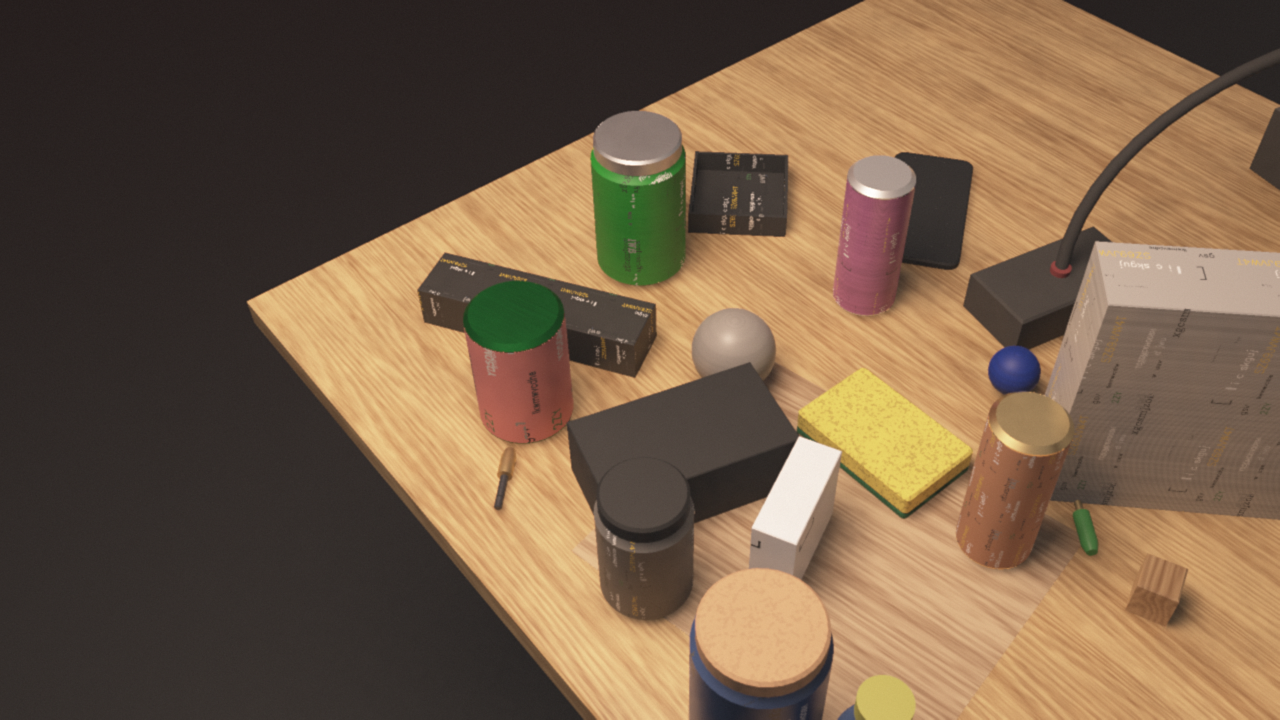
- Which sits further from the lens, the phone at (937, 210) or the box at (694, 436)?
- The phone is farther.
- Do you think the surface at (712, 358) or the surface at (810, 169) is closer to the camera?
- That's the surface at (712, 358).
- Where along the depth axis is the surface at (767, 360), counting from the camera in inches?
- Close to 36.4 inches.
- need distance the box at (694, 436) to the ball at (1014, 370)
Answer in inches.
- Somewhere around 10.3 inches.
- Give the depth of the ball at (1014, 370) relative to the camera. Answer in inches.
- 36.3 inches.
